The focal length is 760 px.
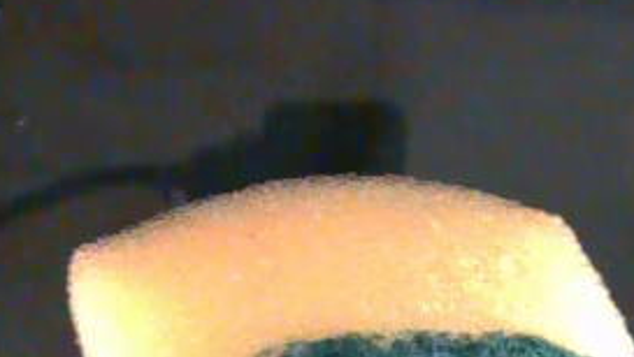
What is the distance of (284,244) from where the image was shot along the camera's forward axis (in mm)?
76

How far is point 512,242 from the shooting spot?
0.077 m

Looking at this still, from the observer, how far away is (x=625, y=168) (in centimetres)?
12.2

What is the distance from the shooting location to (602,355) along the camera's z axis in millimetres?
74

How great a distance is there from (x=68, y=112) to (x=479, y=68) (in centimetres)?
6.5

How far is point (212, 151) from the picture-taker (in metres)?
0.122

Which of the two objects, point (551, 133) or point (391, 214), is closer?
point (391, 214)

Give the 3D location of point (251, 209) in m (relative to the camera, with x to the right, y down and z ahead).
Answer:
(-0.007, 0.003, 0.080)

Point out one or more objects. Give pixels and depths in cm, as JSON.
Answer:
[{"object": "sponge", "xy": [358, 323], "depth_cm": 7.0}]

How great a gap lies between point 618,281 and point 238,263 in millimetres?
75

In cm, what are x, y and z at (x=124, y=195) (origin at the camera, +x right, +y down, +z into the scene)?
(-3.0, 0.3, 12.1)

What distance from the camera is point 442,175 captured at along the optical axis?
0.122 metres

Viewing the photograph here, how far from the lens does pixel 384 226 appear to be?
76mm

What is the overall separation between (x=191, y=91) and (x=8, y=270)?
0.133 ft

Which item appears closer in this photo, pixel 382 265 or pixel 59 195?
pixel 382 265

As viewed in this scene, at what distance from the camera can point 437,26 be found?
12.2 centimetres

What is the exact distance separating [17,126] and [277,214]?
6.2cm
